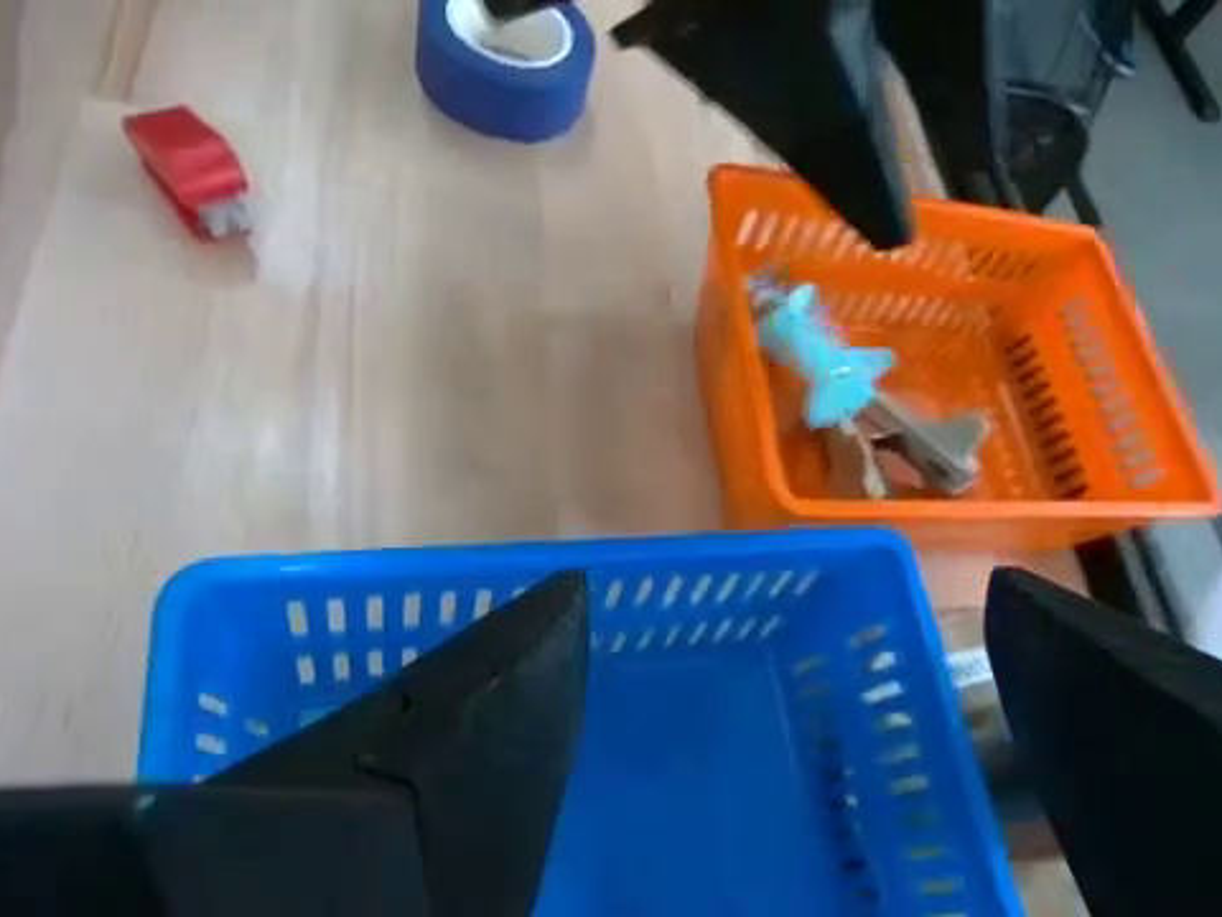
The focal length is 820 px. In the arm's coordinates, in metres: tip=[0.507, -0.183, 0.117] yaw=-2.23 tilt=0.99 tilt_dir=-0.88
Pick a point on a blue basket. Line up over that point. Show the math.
Blue basket: pixel (777, 793)
Spot straight below the gripper: (612, 785)
Offset right in the picture ≈ 0.043 m
Offset up in the picture ≈ 0.002 m
Picture right, in the arm's axes = (cos(yaw), sin(yaw)) = (cos(-2.23), sin(-2.23)) = (-0.612, -0.790)
Picture up, in the arm's axes = (-sin(yaw), cos(yaw)) = (0.790, -0.612)
Move = offset right × picture right + offset up × picture up = 0.043 × (-0.612, -0.790) + 0.002 × (0.790, -0.612) = (-0.025, -0.035) m
New position = tip + move = (0.507, -0.183) + (-0.025, -0.035) = (0.482, -0.218) m
Distance to move = √((-0.025)² + (-0.035)²) = 0.043 m
Lined up already (within 0.02 m)? 0.043 ≥ 0.02, so no
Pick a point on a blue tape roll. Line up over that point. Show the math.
Blue tape roll: pixel (507, 80)
Spot straight below the gripper: (612, 785)
Offset right in the picture ≈ -0.062 m
Offset up in the picture ≈ 0.217 m
Picture right, in the arm's axes = (cos(yaw), sin(yaw)) = (cos(-2.23), sin(-2.23)) = (-0.612, -0.790)
Picture up, in the arm's axes = (-sin(yaw), cos(yaw)) = (0.790, -0.612)
Move = offset right × picture right + offset up × picture up = -0.062 × (-0.612, -0.790) + 0.217 × (0.790, -0.612) = (0.209, -0.084) m
New position = tip + move = (0.507, -0.183) + (0.209, -0.084) = (0.716, -0.267) m
Distance to move = √(0.209² + (-0.084)²) = 0.225 m
Lined up already (within 0.02 m)? 0.225 ≥ 0.02, so no
